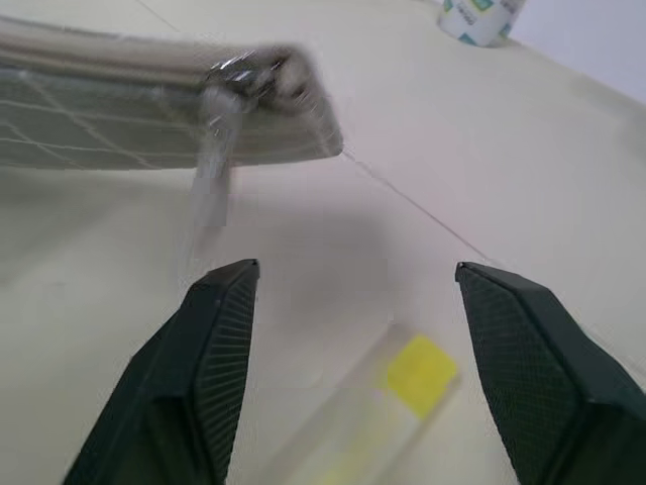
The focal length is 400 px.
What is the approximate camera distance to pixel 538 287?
7.5 centimetres

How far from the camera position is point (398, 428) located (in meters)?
0.17

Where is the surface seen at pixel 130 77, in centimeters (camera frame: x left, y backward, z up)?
(4.2, -8.9, 3.7)

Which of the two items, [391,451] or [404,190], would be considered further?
[404,190]

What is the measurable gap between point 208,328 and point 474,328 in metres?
0.06

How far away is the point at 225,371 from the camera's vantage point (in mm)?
70

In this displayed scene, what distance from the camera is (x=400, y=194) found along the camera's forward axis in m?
0.28

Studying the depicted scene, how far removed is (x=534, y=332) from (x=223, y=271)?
0.201ft

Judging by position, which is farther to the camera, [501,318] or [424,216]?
[424,216]

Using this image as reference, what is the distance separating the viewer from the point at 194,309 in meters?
0.07

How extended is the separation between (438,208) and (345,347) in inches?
5.18

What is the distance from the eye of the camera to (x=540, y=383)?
0.208 feet

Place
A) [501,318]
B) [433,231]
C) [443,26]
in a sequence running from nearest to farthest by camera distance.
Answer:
[501,318], [433,231], [443,26]

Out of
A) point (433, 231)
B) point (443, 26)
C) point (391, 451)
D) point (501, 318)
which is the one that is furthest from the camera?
point (443, 26)

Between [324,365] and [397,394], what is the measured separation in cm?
3.4

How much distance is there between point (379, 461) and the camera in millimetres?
156

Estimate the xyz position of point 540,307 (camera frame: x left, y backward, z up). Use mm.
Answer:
(-39, -69, -11)

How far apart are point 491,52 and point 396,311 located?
411 millimetres

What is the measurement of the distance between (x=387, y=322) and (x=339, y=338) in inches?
1.04

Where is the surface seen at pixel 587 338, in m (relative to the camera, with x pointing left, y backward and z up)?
(-0.043, -0.063, -0.015)

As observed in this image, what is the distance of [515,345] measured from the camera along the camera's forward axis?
7.1cm

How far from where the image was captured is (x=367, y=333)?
192 mm

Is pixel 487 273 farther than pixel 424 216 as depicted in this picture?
No
